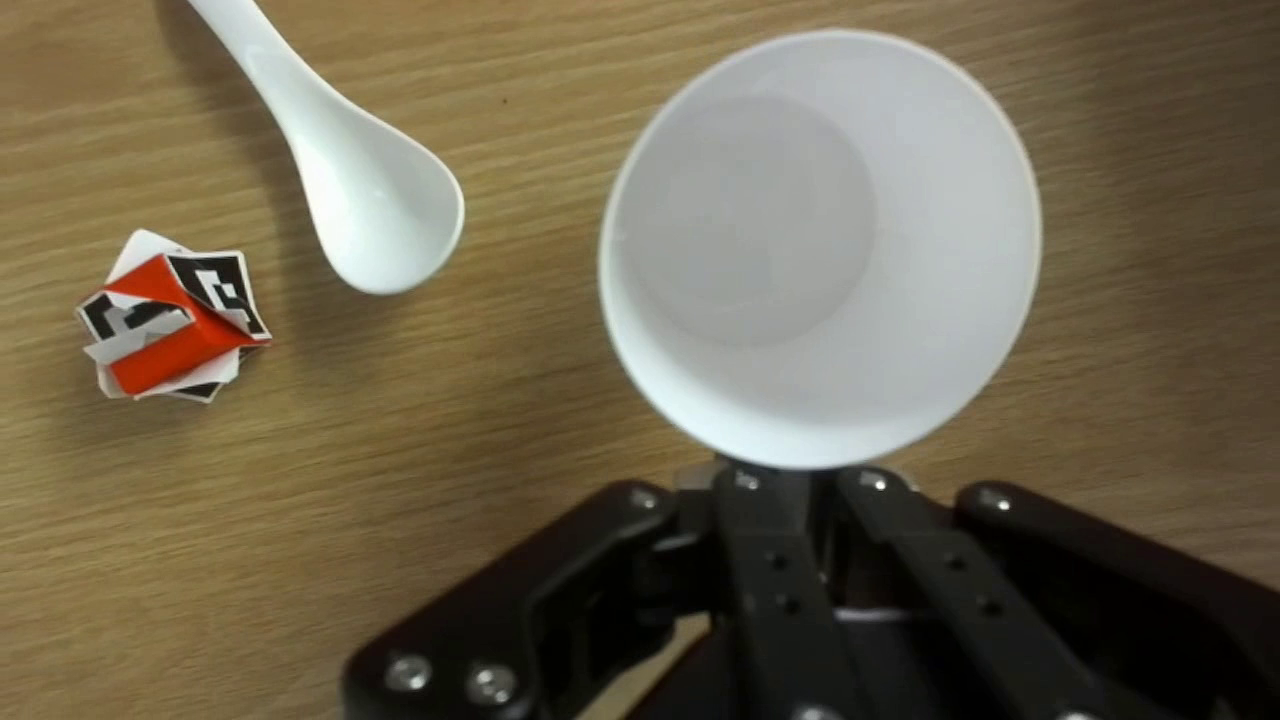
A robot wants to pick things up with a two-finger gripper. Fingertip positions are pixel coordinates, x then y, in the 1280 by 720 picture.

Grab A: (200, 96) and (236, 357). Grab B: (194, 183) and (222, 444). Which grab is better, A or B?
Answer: B

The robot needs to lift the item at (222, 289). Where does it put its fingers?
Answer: [[189, 435], [206, 203]]

